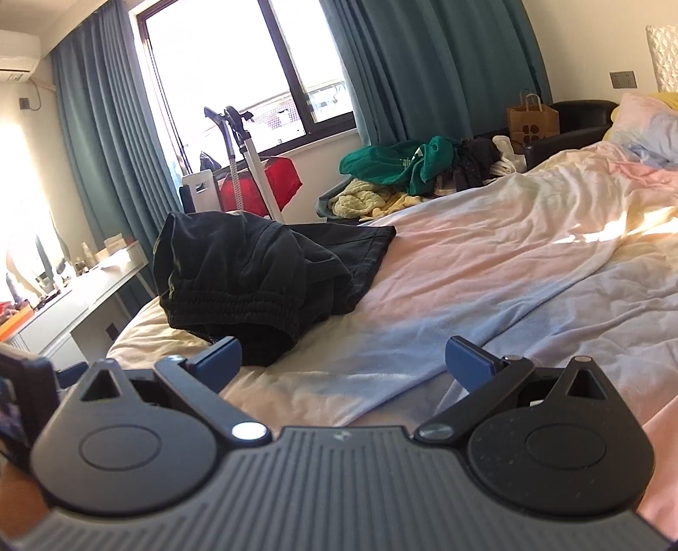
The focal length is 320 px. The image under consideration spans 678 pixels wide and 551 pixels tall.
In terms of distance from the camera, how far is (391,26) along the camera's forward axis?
1.336 m

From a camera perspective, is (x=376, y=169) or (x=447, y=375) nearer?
(x=447, y=375)

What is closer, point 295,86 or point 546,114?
point 546,114

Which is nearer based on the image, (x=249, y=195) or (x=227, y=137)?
(x=227, y=137)

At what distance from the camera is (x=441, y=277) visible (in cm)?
45.2

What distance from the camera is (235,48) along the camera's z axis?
1.574m

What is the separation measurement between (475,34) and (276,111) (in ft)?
4.275

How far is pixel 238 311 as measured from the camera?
38.2 centimetres

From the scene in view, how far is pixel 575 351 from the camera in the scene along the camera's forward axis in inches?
9.16

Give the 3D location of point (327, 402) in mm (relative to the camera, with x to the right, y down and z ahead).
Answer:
(-12, 127, 305)

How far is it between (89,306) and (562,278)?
1735mm

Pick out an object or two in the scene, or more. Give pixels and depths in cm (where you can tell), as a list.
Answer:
- brown paper bag (531, 119): 130.1 cm
- black garment (252, 271): 41.4 cm
- white dresser (68, 314)
- bright window (235, 70)
- bed (489, 263): 44.4 cm

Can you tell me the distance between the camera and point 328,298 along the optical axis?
455 mm

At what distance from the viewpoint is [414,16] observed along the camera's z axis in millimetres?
1309

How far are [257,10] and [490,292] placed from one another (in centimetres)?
211.4

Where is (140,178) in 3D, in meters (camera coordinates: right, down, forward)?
(-1.225, -0.584, 1.641)

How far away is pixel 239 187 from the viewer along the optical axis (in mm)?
1242

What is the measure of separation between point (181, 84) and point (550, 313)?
2280 millimetres
